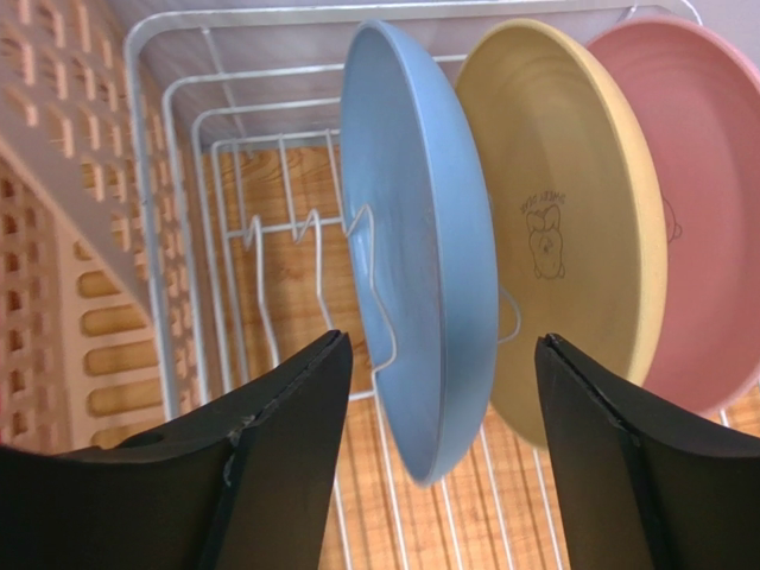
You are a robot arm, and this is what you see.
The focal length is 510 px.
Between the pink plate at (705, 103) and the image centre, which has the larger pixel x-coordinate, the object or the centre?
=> the object
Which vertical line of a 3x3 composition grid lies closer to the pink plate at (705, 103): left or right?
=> right
